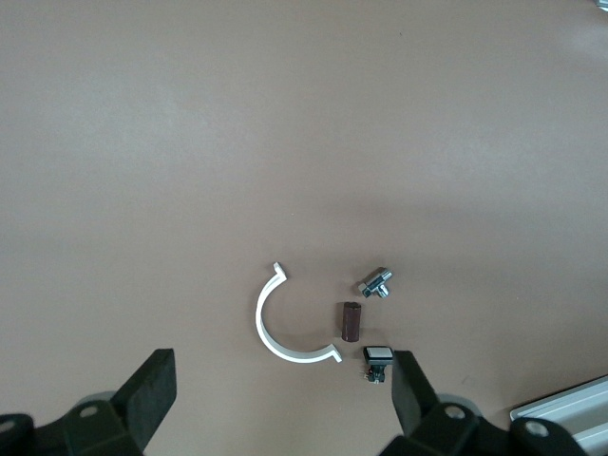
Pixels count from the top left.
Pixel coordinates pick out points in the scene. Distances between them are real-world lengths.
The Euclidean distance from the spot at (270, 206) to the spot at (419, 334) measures 34 cm.
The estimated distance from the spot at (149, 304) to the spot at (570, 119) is 75 cm.
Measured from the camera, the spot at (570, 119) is 60 cm away.
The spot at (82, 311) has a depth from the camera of 59 cm.
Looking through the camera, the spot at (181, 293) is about 60 cm away.
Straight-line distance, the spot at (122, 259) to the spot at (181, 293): 11 cm.
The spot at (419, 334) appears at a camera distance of 65 cm.
